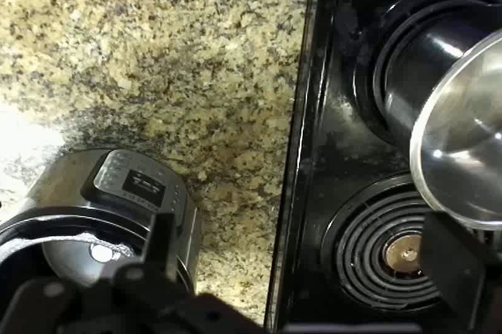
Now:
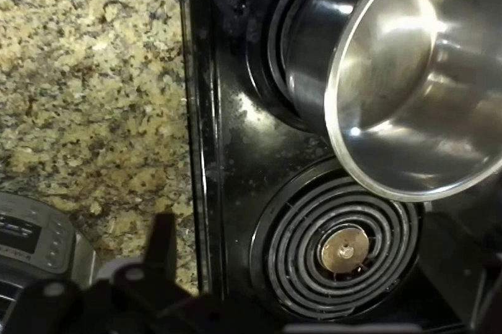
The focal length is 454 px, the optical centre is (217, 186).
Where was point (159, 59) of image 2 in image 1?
[278, 63]
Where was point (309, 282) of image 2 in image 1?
[370, 273]
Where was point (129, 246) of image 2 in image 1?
[222, 211]
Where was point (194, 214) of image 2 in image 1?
[281, 195]
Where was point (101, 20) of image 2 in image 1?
[236, 25]
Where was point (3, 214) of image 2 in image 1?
[140, 172]
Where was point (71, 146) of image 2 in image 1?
[193, 123]
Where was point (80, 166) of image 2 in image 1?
[197, 140]
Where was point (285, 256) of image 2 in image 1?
[354, 247]
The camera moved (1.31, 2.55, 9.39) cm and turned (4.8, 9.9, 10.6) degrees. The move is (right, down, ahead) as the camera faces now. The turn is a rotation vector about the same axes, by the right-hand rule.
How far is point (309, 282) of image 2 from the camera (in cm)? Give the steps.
Same point in image 1: (370, 273)
Lens distortion: small
Without the rotation = (370, 273) rotated by (-4.8, -9.9, -10.6) degrees = (305, 286)
Shift in x = 305 - 309 = -4 px, too small to triangulate
Estimated depth ≈ 54.1 cm
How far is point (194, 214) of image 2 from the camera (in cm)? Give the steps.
Same point in image 1: (281, 195)
Lens distortion: small
Without the rotation = (281, 195) rotated by (-4.8, -9.9, -10.6) degrees = (207, 228)
Shift in y = 228 - 214 = 14 px
Pixels from centre = 228 - 186 = 42 px
Depth = (focal length * move down - pixels from centre * move ahead) / shift = (454 * 2.55 - 42 * 9.39) / 14 = (1157.7 - 394.38) / 14 = 763.32 / 14 = 54.5 cm
